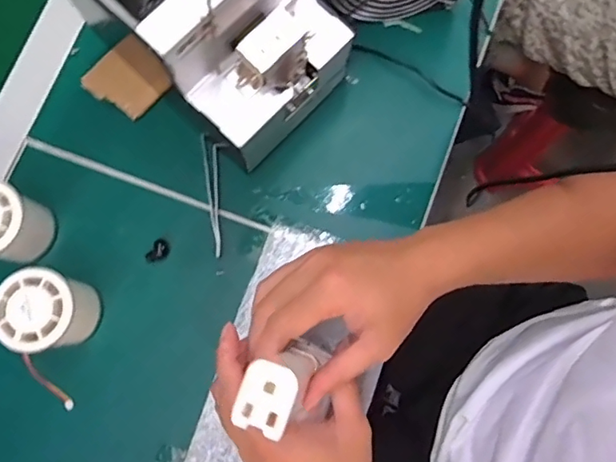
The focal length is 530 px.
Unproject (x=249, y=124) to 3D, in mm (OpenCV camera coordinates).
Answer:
(-42, -78, 390)

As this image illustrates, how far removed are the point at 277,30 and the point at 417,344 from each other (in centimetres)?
44.1

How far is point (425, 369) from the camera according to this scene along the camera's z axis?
664mm

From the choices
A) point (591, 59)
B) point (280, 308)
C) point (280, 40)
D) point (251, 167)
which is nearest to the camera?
point (280, 308)

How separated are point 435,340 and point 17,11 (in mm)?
597

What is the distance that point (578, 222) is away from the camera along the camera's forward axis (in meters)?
0.40

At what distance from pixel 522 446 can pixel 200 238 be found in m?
0.30

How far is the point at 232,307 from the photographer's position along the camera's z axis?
0.45 metres

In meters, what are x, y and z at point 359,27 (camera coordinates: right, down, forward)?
(0.046, -0.184, 0.480)

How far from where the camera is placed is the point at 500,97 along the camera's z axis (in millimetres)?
1098

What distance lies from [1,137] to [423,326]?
502 mm

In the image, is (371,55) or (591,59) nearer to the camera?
(371,55)

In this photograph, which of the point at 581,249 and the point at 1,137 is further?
the point at 1,137

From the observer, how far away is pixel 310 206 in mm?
455

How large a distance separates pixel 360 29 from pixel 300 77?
0.12 metres

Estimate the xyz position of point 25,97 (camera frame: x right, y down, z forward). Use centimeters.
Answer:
(-25.1, -11.9, 48.6)

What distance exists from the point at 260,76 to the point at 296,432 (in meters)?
0.24

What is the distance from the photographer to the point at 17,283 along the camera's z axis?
0.40 metres

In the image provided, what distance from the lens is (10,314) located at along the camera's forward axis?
0.39m

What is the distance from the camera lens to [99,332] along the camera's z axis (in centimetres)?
44.9

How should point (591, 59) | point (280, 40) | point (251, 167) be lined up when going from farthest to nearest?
point (591, 59) → point (251, 167) → point (280, 40)

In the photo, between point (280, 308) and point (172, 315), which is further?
point (172, 315)

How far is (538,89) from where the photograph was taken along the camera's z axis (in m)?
1.00
